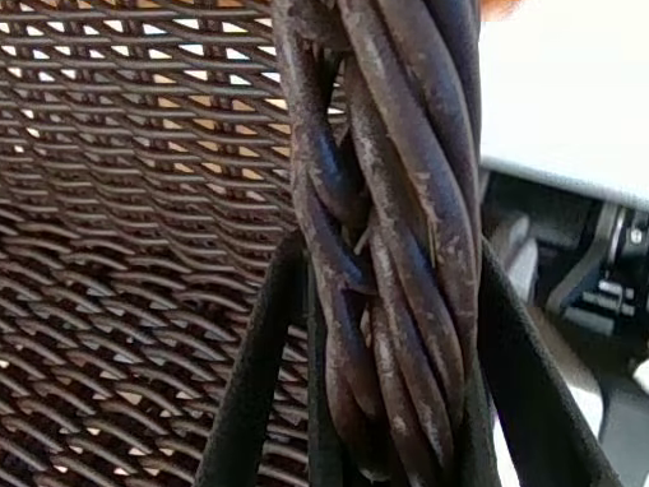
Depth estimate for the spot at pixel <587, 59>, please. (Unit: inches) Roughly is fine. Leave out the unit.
14
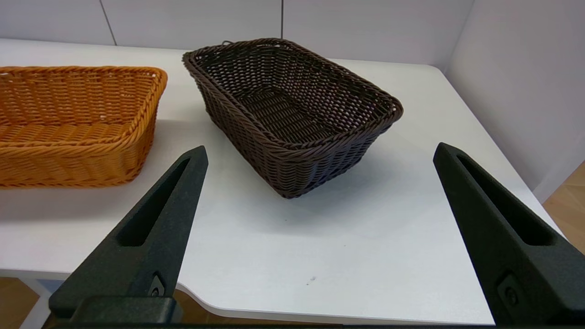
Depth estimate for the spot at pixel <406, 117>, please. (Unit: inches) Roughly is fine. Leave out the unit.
20
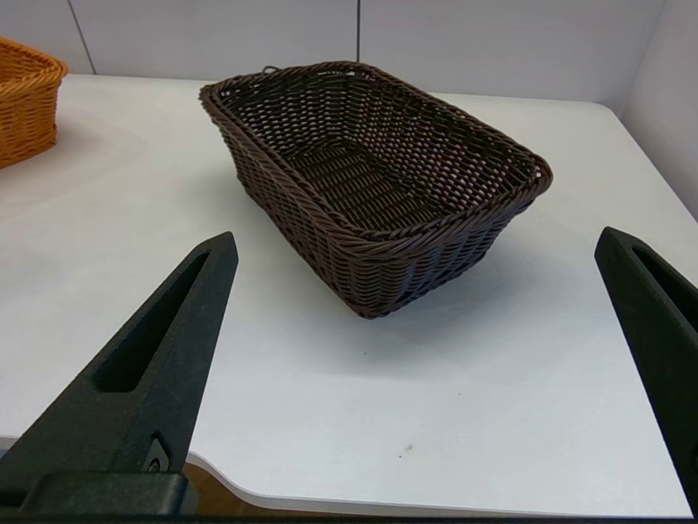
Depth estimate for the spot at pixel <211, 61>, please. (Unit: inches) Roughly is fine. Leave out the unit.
28
